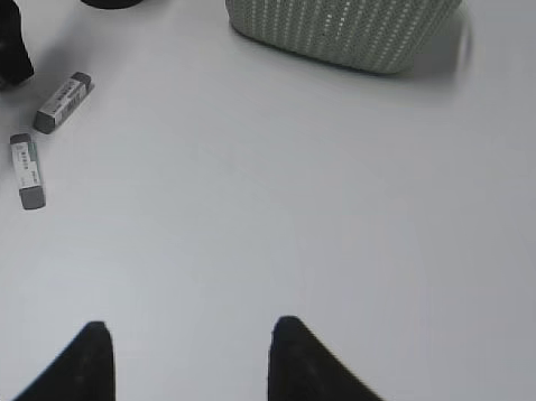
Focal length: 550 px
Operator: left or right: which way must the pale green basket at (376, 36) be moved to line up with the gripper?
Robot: left
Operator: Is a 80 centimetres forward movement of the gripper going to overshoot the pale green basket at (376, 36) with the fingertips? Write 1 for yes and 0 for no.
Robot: 1
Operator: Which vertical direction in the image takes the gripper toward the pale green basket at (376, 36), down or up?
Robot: up
